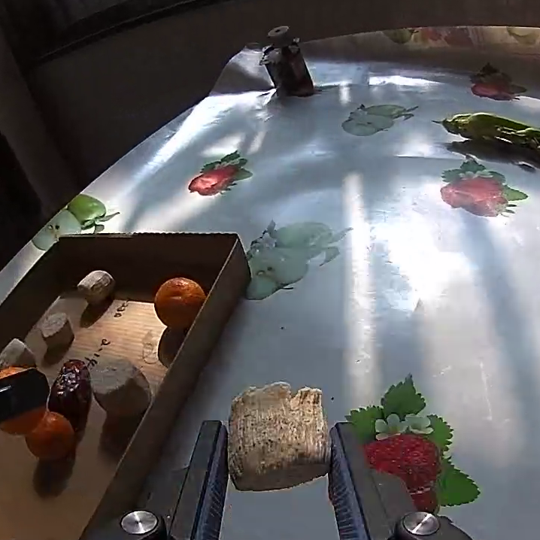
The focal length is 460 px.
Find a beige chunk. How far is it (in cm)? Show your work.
Position in the image: (277, 435)
Edge pixels: (229, 436), (329, 436)
Size in the image = 329 - 229 = 100 px
Actual size ≈ 2.6 cm
Distance = focal length * actual size / size in the image = 460 * 2.6 / 100 = 12.0 cm
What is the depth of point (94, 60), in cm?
153.3
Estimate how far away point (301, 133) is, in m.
0.508
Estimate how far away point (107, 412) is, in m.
0.285
